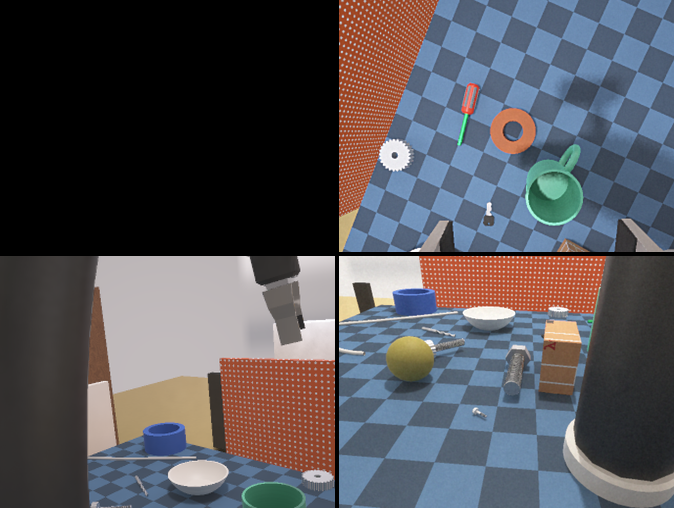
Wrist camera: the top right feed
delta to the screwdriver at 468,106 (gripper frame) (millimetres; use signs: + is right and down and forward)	-81, -42, 279
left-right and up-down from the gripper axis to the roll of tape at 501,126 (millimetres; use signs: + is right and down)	-31, -13
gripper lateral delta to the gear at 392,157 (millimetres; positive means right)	-208
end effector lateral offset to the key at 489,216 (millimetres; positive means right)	-52
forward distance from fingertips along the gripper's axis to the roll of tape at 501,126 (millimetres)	271
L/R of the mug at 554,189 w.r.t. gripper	right
